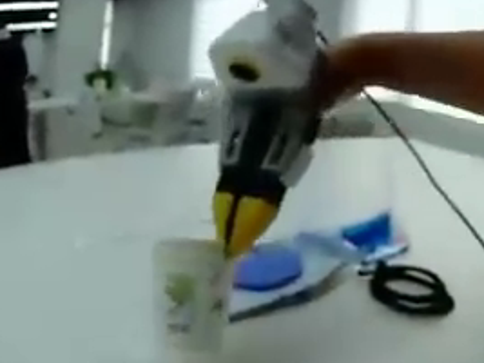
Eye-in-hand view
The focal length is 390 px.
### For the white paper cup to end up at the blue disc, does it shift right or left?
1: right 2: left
1

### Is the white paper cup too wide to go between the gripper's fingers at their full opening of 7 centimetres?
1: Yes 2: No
2

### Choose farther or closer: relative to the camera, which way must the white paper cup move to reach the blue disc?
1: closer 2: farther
2

